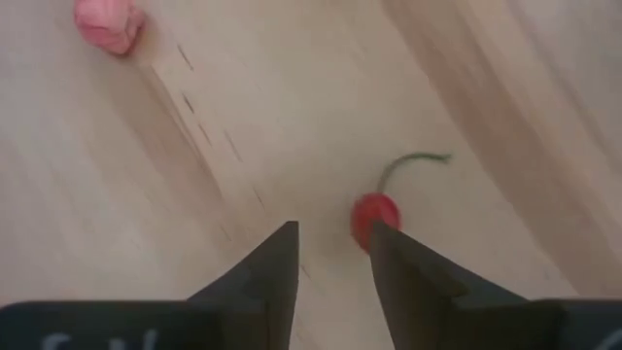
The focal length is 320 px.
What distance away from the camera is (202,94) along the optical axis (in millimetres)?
149

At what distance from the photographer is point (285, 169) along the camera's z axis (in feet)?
0.49

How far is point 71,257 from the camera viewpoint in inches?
6.06

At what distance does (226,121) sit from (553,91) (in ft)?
0.49

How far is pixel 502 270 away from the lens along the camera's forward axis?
0.14m

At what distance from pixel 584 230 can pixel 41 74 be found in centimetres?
26.8

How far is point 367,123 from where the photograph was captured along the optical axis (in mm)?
146

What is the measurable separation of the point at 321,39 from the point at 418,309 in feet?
0.40

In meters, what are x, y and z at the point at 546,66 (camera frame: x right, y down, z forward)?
(0.108, -0.050, 0.142)

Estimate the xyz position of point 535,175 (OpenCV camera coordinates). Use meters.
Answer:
(0.104, -0.001, 0.143)

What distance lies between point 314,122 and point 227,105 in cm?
4.2

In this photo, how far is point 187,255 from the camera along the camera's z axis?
151 millimetres

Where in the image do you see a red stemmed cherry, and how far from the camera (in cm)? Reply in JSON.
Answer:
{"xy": [375, 212], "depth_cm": 14.0}

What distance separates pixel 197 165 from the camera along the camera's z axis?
150mm

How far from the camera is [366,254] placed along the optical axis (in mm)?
147
